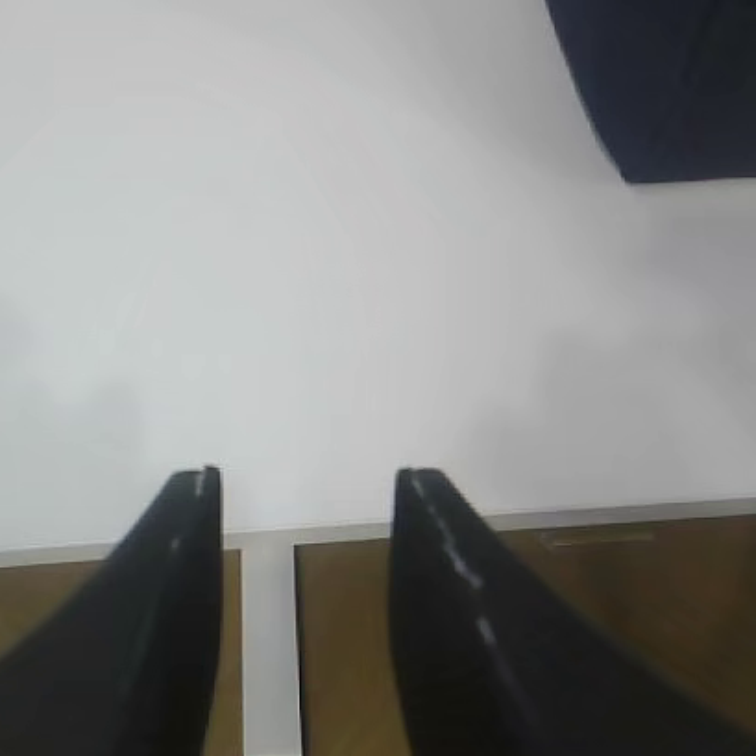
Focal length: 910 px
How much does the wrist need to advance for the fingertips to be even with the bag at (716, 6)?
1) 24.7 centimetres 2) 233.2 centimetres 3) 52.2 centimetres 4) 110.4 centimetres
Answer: 1
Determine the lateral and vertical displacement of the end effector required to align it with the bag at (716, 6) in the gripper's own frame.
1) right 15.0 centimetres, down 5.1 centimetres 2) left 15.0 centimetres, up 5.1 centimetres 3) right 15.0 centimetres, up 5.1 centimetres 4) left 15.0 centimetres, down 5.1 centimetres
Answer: 3
